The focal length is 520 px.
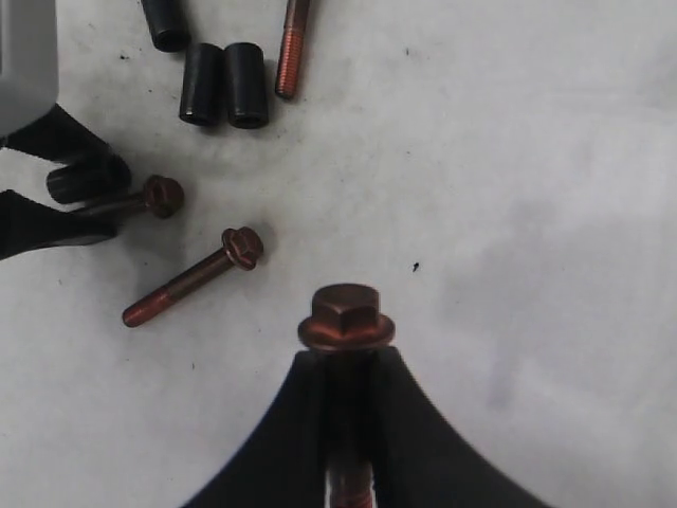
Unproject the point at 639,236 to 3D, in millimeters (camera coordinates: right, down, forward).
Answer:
(110, 2, 194)

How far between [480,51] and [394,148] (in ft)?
0.174

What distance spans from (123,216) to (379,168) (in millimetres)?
128

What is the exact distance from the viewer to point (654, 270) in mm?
191

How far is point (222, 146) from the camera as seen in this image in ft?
0.800

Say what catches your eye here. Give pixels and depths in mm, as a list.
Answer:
- copper bolt [346, 315]: 99 mm

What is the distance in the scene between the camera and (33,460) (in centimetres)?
25.5

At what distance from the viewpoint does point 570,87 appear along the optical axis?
20.5 centimetres

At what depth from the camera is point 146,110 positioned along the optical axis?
0.257 metres

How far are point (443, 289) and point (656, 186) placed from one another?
0.285ft

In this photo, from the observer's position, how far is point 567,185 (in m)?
0.202

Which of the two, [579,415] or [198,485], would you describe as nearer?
[579,415]

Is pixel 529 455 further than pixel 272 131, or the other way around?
pixel 272 131

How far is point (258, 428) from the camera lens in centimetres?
8.5

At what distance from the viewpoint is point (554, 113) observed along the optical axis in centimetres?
20.6

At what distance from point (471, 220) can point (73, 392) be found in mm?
205

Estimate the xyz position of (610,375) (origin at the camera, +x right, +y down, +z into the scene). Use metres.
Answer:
(0.098, 0.053, 0.191)

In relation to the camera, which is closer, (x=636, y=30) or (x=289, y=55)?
(x=636, y=30)
